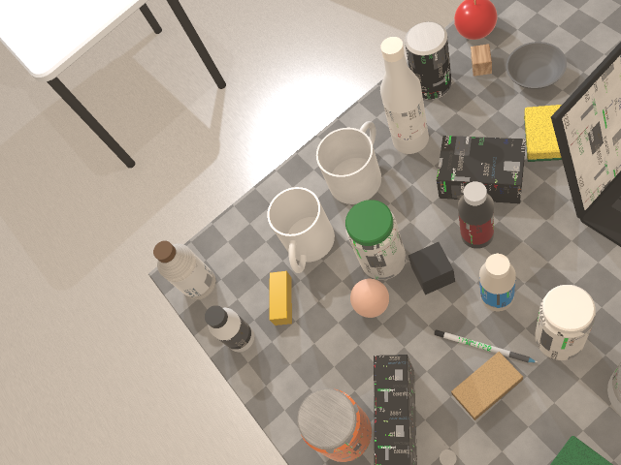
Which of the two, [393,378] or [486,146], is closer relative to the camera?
[393,378]

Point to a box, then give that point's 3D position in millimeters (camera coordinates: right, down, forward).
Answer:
[487,386], at (236, 205, 877)

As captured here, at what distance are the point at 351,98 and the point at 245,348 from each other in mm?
1132

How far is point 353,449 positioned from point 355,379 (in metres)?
0.12

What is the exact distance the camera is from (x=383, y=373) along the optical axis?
0.85 meters

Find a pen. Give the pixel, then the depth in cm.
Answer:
(483,346), 91.3 cm

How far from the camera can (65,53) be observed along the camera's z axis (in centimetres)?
165.5

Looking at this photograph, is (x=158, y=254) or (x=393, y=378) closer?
(x=393, y=378)

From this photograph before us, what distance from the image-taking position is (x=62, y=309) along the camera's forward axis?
1882mm

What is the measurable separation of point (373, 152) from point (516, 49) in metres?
0.32

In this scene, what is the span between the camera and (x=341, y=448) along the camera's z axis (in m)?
0.81

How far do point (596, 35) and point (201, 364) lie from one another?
118.1cm

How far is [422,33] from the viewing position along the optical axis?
40.50 inches

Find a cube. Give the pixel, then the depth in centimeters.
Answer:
[432, 267], 93.8 centimeters

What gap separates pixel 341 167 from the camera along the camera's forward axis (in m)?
1.10

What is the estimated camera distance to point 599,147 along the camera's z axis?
2.942 ft

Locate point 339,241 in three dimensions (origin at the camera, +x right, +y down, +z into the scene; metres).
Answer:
(0.045, 0.015, 1.046)

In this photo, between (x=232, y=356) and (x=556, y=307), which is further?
(x=232, y=356)

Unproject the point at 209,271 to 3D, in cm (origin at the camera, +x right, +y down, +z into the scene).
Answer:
(-16.1, 6.3, 104.8)

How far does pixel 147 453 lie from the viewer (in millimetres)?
1637
